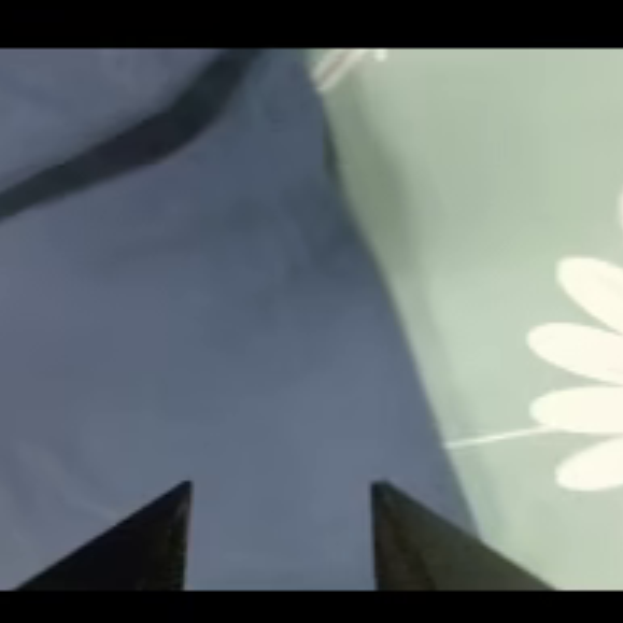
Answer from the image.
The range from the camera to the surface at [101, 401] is 297 mm.
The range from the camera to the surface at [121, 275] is 273 mm.
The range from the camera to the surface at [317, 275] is 238 mm.
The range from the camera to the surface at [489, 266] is 213 mm.
